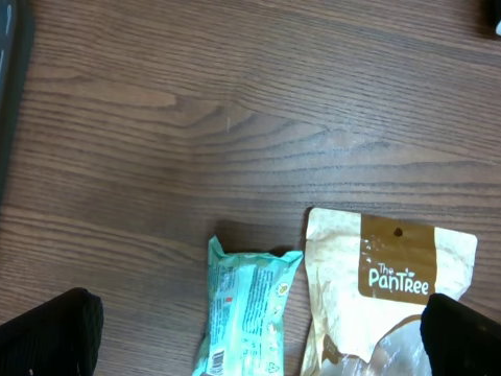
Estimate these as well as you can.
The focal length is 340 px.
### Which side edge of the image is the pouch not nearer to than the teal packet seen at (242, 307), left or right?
left

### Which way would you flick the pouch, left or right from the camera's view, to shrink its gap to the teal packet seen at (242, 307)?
left

